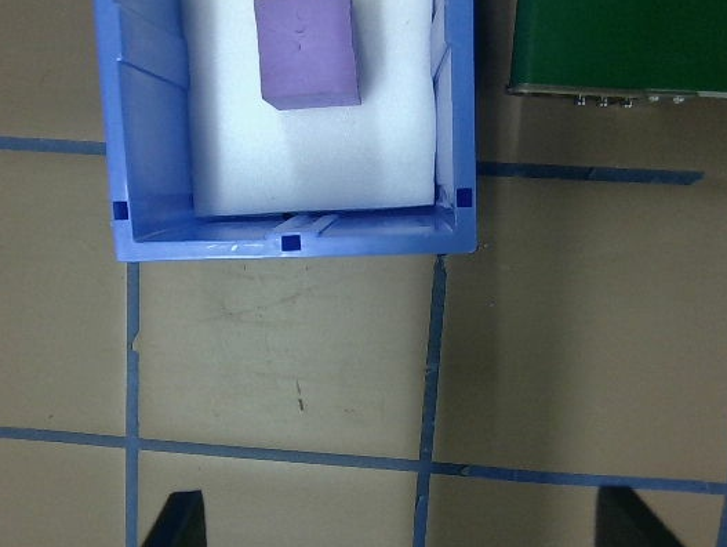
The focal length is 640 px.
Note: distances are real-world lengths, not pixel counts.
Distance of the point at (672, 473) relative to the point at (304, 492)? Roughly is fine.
29 centimeters
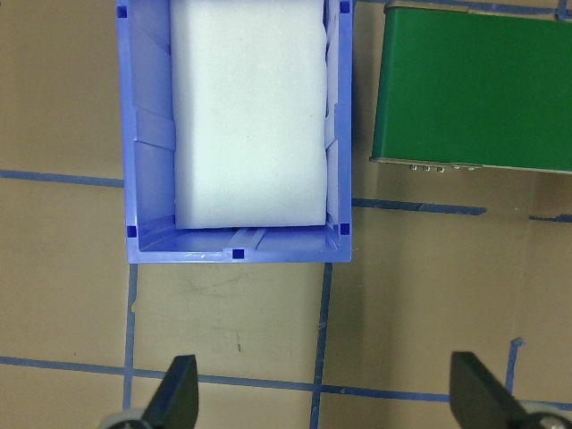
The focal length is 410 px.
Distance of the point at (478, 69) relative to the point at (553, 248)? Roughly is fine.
24 centimeters
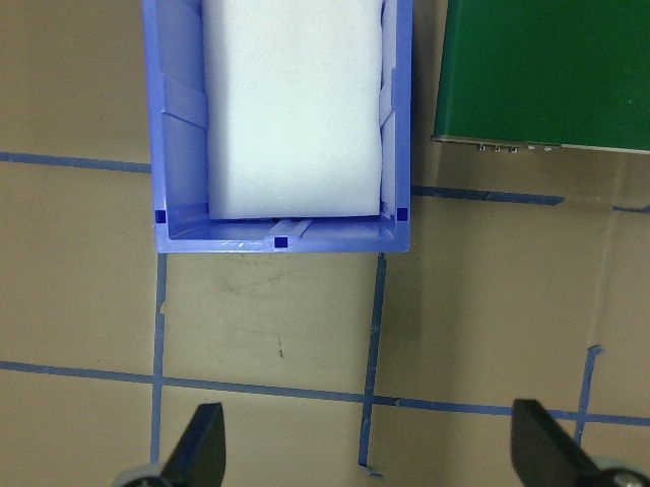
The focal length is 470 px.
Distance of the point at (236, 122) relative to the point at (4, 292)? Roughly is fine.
34 centimeters
